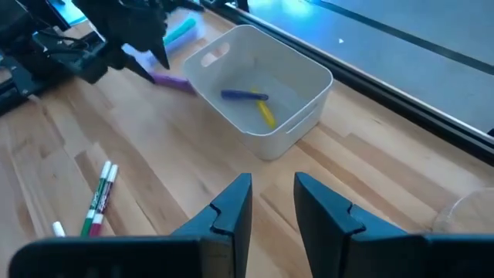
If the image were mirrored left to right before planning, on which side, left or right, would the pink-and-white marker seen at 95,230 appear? right
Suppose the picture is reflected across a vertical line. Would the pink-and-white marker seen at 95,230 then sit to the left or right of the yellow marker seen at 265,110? right
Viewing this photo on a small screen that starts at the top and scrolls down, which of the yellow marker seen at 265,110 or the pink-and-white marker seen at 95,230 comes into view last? the pink-and-white marker
